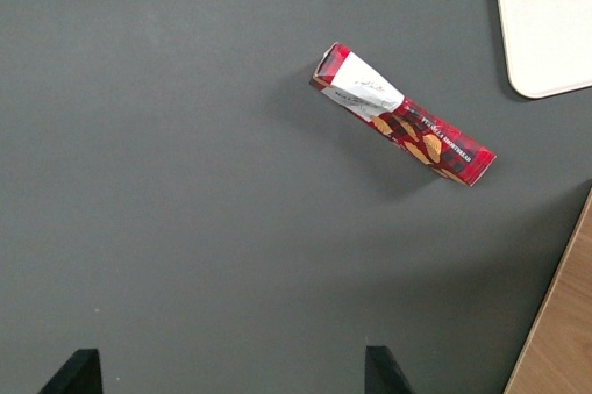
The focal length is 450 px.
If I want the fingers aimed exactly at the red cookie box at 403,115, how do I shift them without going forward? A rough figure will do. 17 centimeters to the right, then 10 centimeters up
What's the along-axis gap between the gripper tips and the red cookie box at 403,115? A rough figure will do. ~36 centimeters
